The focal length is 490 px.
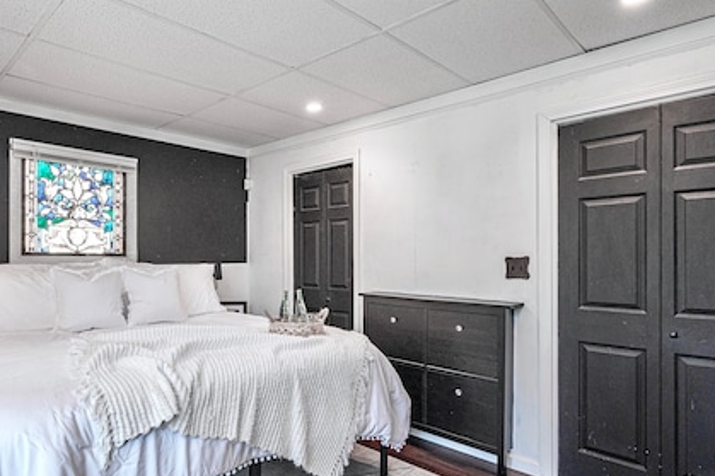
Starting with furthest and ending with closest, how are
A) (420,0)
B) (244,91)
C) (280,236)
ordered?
(280,236) > (244,91) > (420,0)

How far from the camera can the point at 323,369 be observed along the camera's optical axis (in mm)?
2351

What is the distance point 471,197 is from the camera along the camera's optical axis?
344 cm

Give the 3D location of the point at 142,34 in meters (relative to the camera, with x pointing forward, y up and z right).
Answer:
(2.42, 1.04, -1.11)

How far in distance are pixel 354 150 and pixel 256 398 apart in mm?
2544

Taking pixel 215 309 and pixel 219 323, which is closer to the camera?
pixel 219 323

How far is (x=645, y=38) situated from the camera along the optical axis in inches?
111

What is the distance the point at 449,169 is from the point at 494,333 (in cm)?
118

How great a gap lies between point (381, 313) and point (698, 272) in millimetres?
1807

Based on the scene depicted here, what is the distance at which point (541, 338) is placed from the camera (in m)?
3.08

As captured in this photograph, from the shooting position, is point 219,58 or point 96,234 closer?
point 219,58

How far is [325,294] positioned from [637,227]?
234 centimetres

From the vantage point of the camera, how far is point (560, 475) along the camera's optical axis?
9.71 feet

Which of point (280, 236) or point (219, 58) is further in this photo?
point (280, 236)

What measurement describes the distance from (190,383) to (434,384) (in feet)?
6.37

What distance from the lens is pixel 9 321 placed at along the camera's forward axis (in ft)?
8.54

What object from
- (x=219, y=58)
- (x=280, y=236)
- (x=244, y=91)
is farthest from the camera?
(x=280, y=236)

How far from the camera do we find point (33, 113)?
336cm

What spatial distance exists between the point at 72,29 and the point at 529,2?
218 cm

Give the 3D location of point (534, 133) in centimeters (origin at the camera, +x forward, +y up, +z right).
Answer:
(319, 62, 104)

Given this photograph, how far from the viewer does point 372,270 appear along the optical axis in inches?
155

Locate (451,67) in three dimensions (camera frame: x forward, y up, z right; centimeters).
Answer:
(312, 102, 54)

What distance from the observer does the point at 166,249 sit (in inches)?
164
